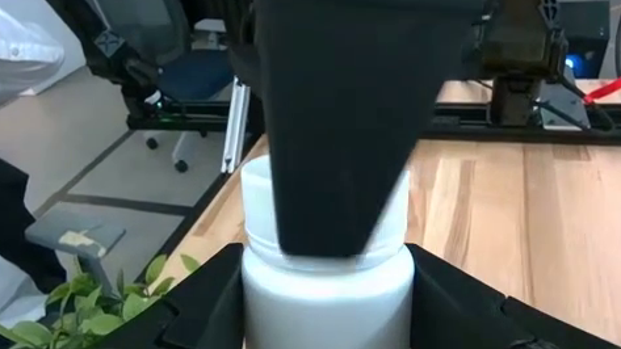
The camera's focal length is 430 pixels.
Give me the direct distance from the spot at pixel (519, 305) to the spot at pixel (142, 221).
A. 79 in B. 42 in
Answer: A
If I'm looking through this camera, how far away is the spot at pixel (439, 276)?
A. 3 in B. 5 in
Answer: A
Are the camera and the spot at pixel (66, 143) separated by more than 40 in?
A. Yes B. No
Answer: A
Answer this for the image: the spot at pixel (142, 221) closer to the camera than the spot at pixel (519, 305)?
A. No B. Yes
Answer: A
At what distance from the camera does the spot at pixel (495, 78) appear?
A. 6 in B. 12 in C. 21 in D. 39 in
Answer: C
Along the viewing direction, how far away is the spot at pixel (449, 285)?
A. 2 in B. 7 in C. 14 in D. 3 in
Answer: D
